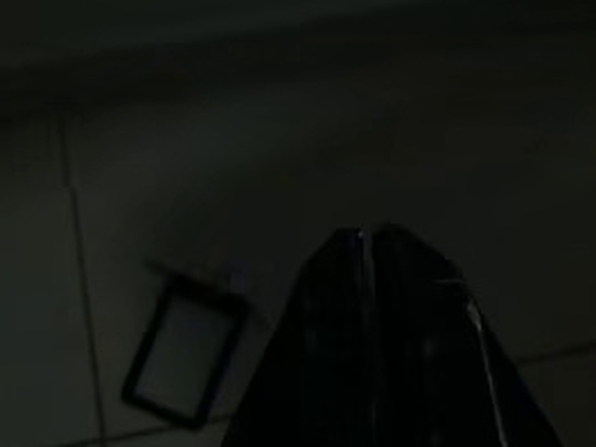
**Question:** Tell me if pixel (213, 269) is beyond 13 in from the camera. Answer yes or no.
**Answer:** Yes.

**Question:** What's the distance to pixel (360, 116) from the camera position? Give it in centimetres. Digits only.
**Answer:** 79.2

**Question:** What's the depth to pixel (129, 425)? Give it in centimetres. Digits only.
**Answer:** 69.3

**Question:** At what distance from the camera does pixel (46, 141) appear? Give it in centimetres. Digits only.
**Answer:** 75.8

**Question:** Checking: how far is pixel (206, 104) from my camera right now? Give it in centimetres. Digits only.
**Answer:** 78.0

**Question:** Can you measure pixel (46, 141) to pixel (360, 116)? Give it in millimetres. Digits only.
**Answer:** 269

